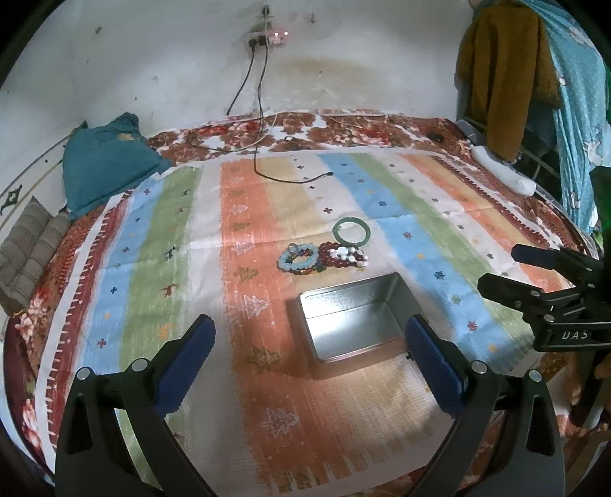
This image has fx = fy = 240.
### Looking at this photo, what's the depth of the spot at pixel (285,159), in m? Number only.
0.708

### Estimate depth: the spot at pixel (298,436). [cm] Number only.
19.9

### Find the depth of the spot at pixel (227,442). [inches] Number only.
7.2

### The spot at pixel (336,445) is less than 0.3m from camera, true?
Yes

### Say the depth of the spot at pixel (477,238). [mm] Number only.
484

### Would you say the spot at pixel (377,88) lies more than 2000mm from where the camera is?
No

